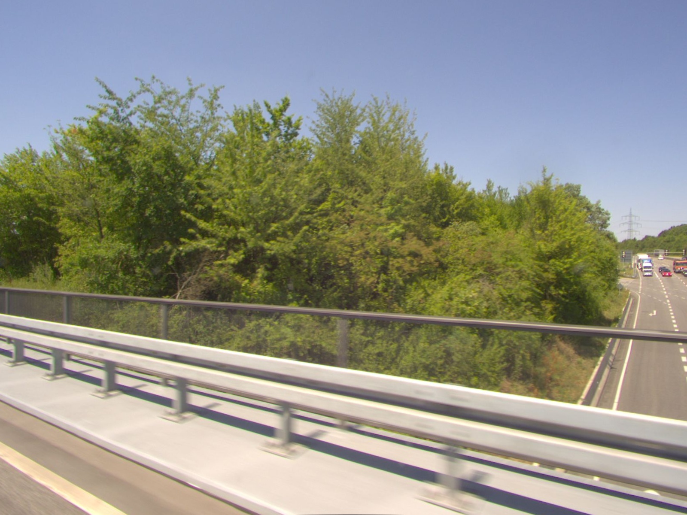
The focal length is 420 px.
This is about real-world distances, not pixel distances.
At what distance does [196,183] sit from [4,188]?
13.7 meters

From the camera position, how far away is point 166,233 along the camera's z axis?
16989 millimetres

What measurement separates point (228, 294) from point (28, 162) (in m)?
15.1

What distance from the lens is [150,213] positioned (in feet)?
51.9

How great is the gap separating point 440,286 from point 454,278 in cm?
84

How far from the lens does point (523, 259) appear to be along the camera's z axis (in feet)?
77.6

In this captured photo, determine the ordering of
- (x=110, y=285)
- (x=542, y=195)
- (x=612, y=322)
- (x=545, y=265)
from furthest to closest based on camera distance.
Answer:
(x=612, y=322), (x=542, y=195), (x=545, y=265), (x=110, y=285)

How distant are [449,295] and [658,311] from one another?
46598mm

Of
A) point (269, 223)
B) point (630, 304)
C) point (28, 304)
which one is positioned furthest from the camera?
point (630, 304)

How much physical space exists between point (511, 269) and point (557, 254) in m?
9.04

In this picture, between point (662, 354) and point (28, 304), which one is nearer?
point (28, 304)

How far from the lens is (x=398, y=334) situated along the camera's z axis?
18129mm

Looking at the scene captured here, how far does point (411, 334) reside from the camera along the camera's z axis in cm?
1887

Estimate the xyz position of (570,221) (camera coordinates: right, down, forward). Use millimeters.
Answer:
(14155, -2134, 26076)

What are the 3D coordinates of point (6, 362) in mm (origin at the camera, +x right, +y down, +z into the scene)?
(-5016, 1501, 6318)

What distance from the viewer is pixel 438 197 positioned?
30.4m

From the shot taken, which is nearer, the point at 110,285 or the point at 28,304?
the point at 28,304

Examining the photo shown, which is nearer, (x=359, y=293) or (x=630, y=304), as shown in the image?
(x=359, y=293)

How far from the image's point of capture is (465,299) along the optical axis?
65.7 feet

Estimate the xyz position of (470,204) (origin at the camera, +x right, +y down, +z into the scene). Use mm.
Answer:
(8828, -3528, 29125)

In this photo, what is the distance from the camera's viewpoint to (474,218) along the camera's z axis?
29332mm

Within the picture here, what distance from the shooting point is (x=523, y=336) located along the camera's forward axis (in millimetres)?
19974

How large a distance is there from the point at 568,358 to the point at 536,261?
238 inches
